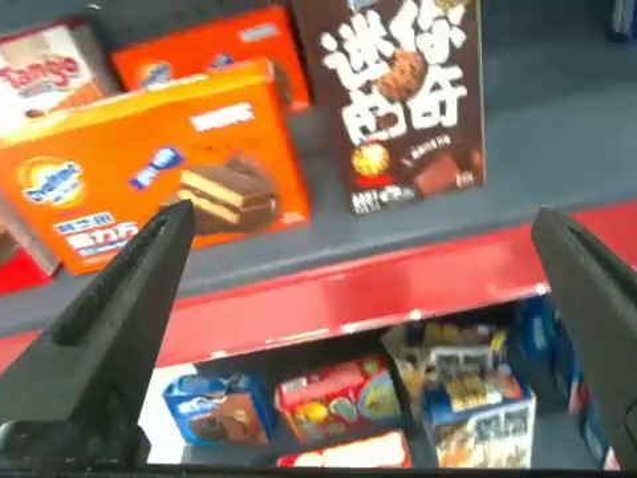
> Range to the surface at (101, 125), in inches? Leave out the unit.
9.8
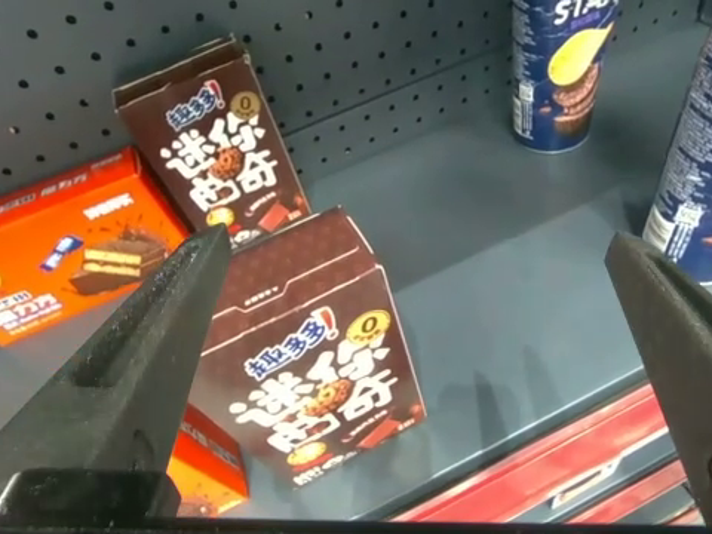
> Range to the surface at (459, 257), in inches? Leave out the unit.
14.8
